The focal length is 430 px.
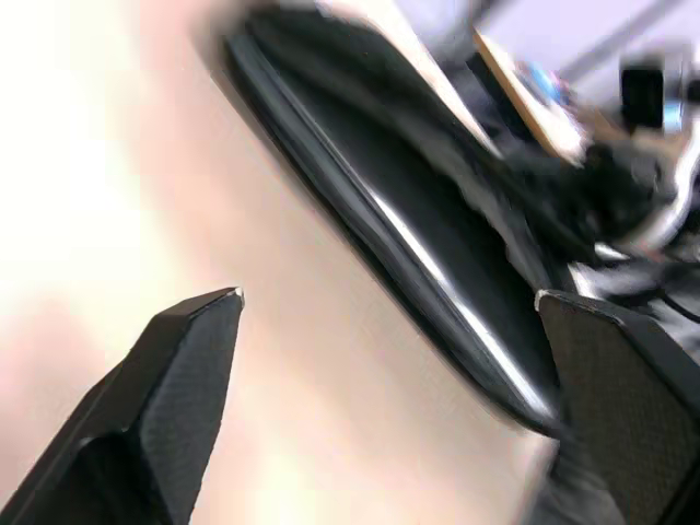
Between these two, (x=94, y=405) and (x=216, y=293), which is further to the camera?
(x=216, y=293)

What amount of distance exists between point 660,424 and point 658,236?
0.849ft

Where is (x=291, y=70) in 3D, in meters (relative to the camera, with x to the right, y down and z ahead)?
(-0.039, -0.127, 0.285)

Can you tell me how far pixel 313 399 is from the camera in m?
0.189

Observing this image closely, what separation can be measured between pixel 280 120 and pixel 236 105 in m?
0.032

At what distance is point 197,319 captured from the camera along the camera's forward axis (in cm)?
7.6

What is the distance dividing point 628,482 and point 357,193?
0.717 feet

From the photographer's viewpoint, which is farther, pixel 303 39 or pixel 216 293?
pixel 303 39

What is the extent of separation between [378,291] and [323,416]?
0.292ft

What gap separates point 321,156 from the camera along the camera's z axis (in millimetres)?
268

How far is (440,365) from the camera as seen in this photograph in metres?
0.251

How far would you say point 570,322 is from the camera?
0.089 m

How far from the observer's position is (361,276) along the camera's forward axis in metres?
0.254

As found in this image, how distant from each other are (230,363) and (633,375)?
7.5 centimetres

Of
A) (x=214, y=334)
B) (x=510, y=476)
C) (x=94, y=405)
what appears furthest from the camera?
(x=510, y=476)

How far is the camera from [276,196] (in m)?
0.248

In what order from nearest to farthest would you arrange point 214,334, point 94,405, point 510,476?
1. point 94,405
2. point 214,334
3. point 510,476

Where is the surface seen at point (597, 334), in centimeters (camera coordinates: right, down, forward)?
(4.5, 1.3, 7.8)

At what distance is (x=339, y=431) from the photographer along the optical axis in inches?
7.40

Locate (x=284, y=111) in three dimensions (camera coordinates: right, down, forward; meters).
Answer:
(-0.041, -0.094, 0.267)

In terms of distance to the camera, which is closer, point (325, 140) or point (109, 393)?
point (109, 393)

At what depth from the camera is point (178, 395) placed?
0.067 meters
